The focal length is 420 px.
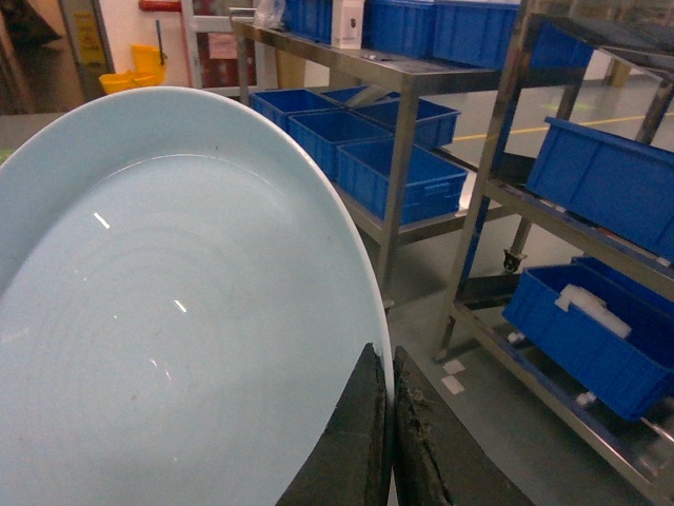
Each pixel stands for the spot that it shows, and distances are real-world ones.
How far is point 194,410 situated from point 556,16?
3.329 feet

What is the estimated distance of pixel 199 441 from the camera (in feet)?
0.392

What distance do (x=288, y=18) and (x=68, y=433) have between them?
85.85 inches

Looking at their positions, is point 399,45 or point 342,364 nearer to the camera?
point 342,364

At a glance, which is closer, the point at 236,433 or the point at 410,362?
the point at 410,362

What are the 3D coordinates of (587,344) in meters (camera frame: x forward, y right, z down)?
(1.071, 0.625, 0.209)

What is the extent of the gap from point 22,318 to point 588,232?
991 millimetres

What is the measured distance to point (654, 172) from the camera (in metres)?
0.820

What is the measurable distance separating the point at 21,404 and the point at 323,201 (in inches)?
4.79

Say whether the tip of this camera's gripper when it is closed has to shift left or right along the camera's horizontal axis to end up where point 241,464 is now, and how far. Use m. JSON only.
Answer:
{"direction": "left", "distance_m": 0.036}

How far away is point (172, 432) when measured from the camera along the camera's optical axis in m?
0.122

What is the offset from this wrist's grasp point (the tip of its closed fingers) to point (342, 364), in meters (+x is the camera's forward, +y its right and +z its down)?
(0.008, -0.009, 0.003)

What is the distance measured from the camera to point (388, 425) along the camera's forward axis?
8.6 cm

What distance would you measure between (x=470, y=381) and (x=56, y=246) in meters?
1.432

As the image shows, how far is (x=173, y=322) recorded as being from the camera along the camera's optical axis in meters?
0.131

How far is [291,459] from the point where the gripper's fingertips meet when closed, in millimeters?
37

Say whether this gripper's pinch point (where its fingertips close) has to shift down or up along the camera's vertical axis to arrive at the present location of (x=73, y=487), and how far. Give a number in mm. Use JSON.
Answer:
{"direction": "down", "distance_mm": 45}

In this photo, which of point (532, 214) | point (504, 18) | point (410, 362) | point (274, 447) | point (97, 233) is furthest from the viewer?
point (504, 18)

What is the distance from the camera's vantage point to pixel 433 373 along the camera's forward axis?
1.436 m

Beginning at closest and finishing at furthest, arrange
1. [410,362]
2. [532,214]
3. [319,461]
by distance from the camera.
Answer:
[319,461] < [410,362] < [532,214]

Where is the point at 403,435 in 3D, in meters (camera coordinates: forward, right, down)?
(0.078, 0.011, 0.032)

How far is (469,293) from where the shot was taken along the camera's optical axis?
136.8 cm

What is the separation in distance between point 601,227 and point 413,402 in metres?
1.049

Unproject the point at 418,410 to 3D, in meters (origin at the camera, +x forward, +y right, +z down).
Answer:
(0.076, 0.014, 0.027)

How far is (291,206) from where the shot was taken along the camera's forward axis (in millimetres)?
124

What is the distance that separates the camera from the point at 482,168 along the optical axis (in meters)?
1.082
